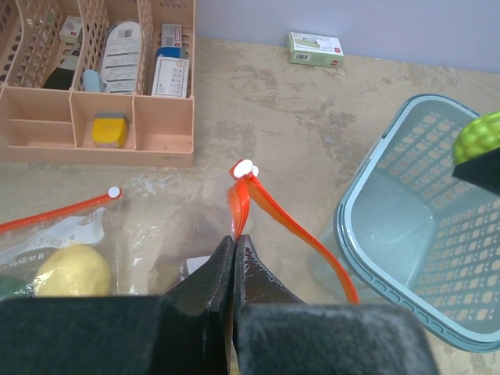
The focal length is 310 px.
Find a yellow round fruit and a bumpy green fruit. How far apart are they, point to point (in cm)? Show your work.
Yellow round fruit: at (75, 271), depth ≈ 33.4 cm
Bumpy green fruit: at (478, 138), depth ≈ 28.8 cm
Difference across the image ≈ 43.6 cm
Depth difference = 33.4 - 28.8 = 4.6 cm
Distance = √(difference across the image² + depth difference²) = √(43.6² + 4.6²) = 43.8 cm
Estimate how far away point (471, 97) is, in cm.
69.5
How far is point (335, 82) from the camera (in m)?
0.634
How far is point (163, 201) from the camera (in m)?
0.453
